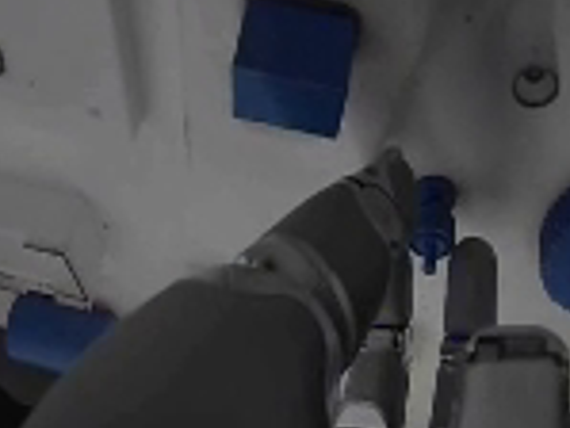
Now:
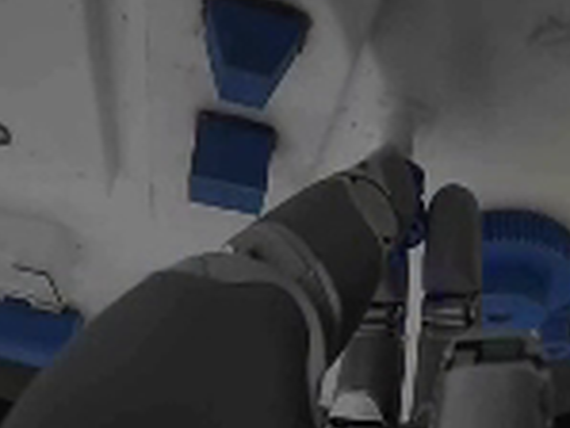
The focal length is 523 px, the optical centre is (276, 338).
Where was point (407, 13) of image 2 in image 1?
out of view
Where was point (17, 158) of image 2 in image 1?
[16, 95]
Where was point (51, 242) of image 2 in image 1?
[69, 216]
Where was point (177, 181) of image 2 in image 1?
[220, 109]
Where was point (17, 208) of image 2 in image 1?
[30, 175]
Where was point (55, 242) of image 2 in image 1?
[74, 216]
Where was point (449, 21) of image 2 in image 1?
out of view
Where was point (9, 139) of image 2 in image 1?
[4, 65]
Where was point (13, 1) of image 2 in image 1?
out of view
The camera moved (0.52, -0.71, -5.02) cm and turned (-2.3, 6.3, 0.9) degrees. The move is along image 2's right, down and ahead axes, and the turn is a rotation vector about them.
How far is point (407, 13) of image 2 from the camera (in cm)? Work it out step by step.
In image 1: out of view, so can't triangulate
Estimated depth: about 11.1 cm
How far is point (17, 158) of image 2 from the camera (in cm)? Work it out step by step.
In image 1: (16, 95)
Lens distortion: too large to triangulate
Estimated depth: about 16.7 cm
